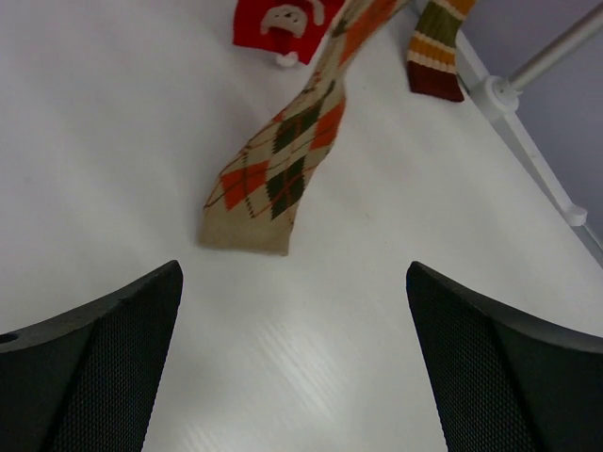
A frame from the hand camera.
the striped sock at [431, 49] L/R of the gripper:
Right
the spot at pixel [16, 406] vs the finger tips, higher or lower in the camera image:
Lower
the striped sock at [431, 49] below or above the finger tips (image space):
Above
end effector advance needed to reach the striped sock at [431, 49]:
34.3 centimetres
